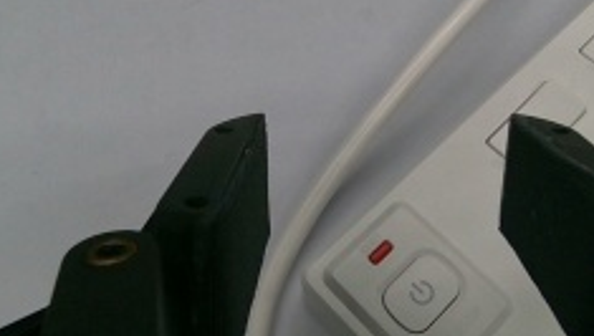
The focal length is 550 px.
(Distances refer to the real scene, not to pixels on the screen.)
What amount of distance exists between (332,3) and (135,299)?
0.521ft

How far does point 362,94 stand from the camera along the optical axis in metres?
0.18

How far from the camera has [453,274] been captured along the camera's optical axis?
0.13m

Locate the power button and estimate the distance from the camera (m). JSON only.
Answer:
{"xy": [423, 294], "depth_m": 0.128}

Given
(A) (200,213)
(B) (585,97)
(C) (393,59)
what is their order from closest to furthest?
(A) (200,213) < (B) (585,97) < (C) (393,59)

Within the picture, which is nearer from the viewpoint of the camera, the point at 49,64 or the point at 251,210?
the point at 251,210

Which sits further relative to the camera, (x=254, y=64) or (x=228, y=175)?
(x=254, y=64)

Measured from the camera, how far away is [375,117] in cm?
16.1

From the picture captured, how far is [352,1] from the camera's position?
201mm

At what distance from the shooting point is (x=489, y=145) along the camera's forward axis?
0.14 meters

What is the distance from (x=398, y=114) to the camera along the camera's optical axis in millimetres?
180

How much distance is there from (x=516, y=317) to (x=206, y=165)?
8.4 cm

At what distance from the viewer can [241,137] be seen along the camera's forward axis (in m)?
0.10

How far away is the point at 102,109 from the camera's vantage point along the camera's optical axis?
0.19 m

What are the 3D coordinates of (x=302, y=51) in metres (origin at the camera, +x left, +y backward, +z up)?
(-0.002, -0.193, 0.041)

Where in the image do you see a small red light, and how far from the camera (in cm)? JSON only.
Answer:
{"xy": [380, 253], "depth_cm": 13.3}

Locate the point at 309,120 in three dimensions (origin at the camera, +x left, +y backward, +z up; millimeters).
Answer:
(-5, -182, 16)

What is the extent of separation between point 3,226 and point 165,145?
2.09 inches

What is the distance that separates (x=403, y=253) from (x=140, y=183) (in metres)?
0.09

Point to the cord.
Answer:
(375,117)
